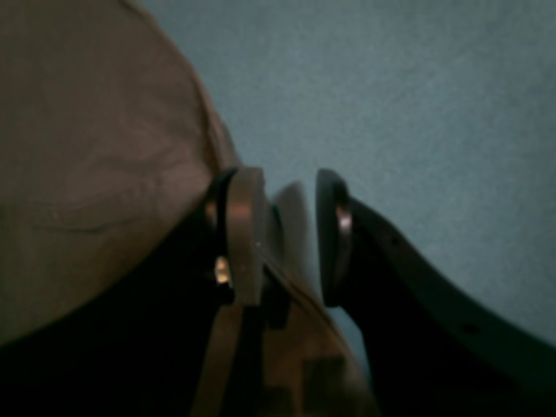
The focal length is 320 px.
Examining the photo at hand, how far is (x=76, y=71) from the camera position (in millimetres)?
148

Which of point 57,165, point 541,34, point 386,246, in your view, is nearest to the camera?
point 386,246

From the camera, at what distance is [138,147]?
13.9 centimetres

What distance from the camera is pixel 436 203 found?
4.65 inches

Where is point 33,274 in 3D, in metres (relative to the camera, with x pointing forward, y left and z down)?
(0.155, 0.118, 0.032)

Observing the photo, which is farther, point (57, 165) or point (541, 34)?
point (57, 165)

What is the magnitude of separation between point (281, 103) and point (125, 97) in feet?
0.22

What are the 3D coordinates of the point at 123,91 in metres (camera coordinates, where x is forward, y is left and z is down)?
(0.139, 0.067, -0.051)

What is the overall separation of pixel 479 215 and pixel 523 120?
0.118 feet

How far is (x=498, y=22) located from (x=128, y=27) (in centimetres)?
15.2

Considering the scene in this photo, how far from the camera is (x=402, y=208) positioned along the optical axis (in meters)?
0.12

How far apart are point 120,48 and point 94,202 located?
0.07 meters

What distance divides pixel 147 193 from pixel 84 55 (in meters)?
0.07

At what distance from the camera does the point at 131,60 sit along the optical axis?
0.14 metres

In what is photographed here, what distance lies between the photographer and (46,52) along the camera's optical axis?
158mm

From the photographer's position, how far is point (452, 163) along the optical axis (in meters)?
0.12

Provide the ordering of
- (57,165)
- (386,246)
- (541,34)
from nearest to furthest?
(386,246)
(541,34)
(57,165)

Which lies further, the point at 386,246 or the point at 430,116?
the point at 430,116

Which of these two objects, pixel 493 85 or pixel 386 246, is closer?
pixel 386 246

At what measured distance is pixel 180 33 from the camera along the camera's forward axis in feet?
0.46

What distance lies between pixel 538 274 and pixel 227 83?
0.14m

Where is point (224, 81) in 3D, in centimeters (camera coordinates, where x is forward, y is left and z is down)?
(13.7, 2.3, -5.4)

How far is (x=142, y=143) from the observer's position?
0.455 feet
